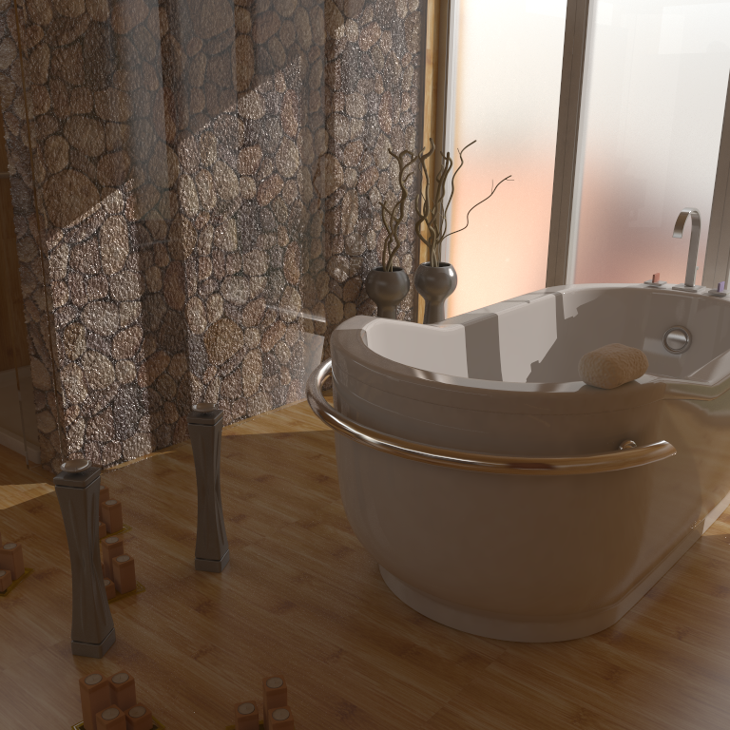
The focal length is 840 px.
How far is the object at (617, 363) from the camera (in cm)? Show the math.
Edge pixels: (581, 379), (644, 353)
Real size: about 14.3 cm
Size in the image = sqrt((644 - 581)^2 + (379 - 353)^2) = 68 px
Distance = focal length * real size / size in the image = 840 * 14.3 / 68 = 176.6 cm
